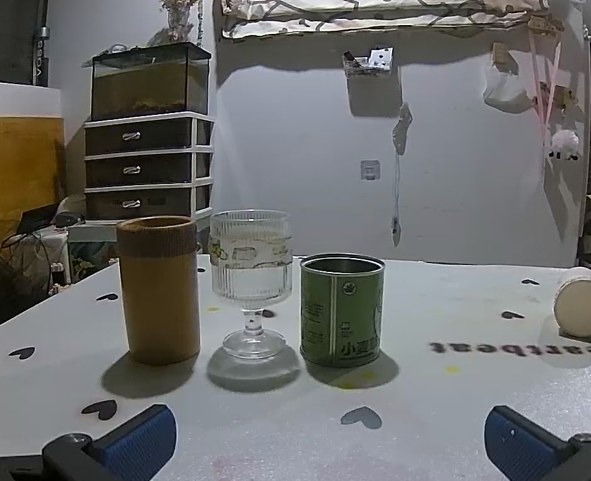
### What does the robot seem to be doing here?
Getting ready to pick up a container

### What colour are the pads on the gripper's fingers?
The gripper's finger pads are dark blue.

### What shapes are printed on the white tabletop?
The tabletop is marked with scattered dark hearts.

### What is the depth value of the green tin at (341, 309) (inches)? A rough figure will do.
About 15 in.

